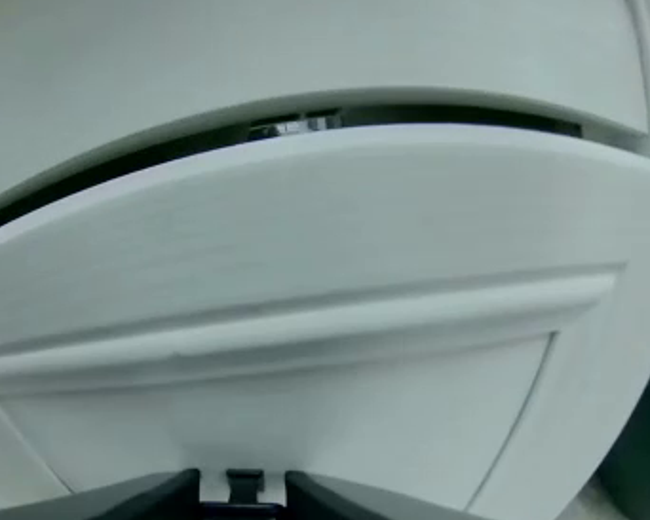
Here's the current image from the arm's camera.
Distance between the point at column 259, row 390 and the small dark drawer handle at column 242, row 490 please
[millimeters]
Straight line: 46 mm.
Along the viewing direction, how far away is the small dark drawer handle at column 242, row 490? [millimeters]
Roughly 83 mm.
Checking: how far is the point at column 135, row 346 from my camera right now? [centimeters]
It's 6.6 cm away.
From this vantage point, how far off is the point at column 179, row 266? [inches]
It's about 2.5 in away.
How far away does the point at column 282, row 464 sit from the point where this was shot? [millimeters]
About 89 mm from the camera.
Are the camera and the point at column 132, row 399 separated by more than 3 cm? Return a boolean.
True
